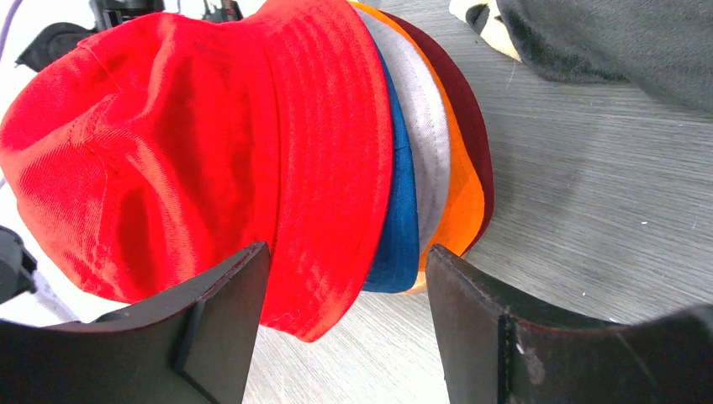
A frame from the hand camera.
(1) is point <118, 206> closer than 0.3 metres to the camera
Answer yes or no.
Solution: yes
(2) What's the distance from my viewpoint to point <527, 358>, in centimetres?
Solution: 6.4 centimetres
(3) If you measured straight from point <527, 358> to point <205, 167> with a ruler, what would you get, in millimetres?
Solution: 141 millimetres
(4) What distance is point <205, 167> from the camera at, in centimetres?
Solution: 15.8 centimetres
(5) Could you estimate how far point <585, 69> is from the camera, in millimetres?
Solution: 252 millimetres
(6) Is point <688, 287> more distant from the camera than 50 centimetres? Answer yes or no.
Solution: no
